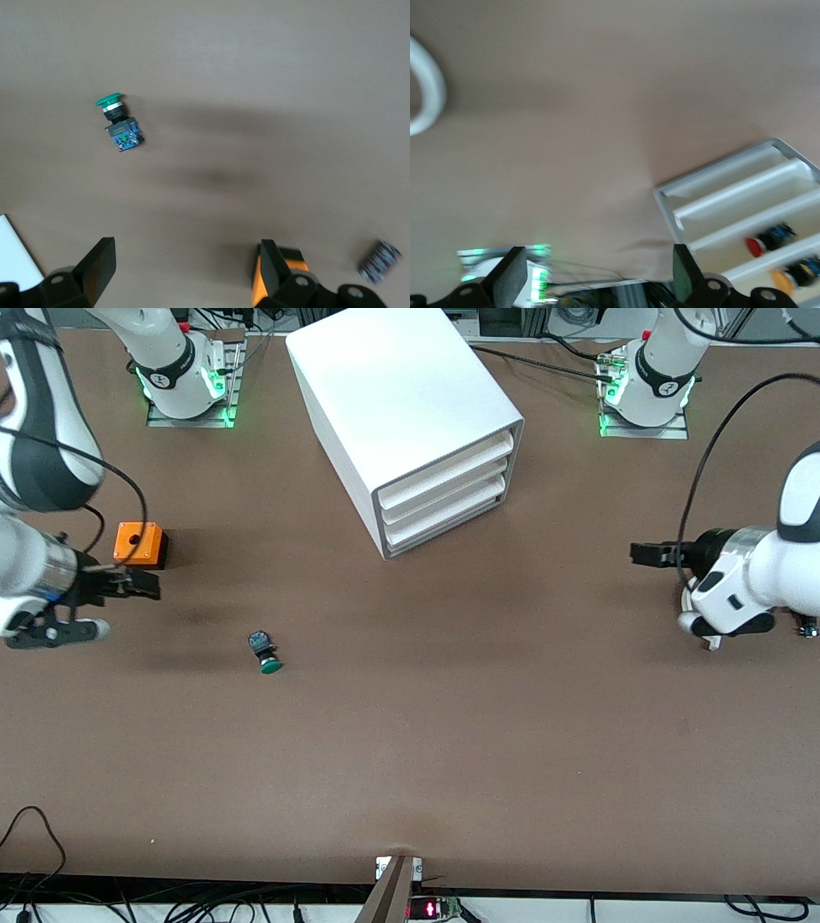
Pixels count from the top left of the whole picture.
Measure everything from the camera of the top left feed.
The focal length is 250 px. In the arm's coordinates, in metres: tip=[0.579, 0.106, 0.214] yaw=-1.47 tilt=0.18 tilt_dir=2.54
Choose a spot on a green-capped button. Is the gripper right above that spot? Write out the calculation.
Green-capped button: pixel (118, 124)
Spot straight below the gripper: (215, 157)
Gap right in the picture ≈ -0.132 m
Gap up in the picture ≈ 0.055 m
Picture right, in the arm's axes = (cos(yaw), sin(yaw)) = (cos(-1.47), sin(-1.47)) = (0.101, -0.995)
Picture up, in the arm's axes = (-sin(yaw), cos(yaw)) = (0.995, 0.101)
Move = gap right × picture right + gap up × picture up = -0.132 × (0.101, -0.995) + 0.055 × (0.995, 0.101) = (0.041, 0.137) m
New position = tip + move = (0.579, 0.106) + (0.041, 0.137) = (0.620, 0.243) m
Length of the move = √(0.041² + 0.137²) = 0.143 m
Lined up (within 0.02 m)? 0.143 ≥ 0.02, so no
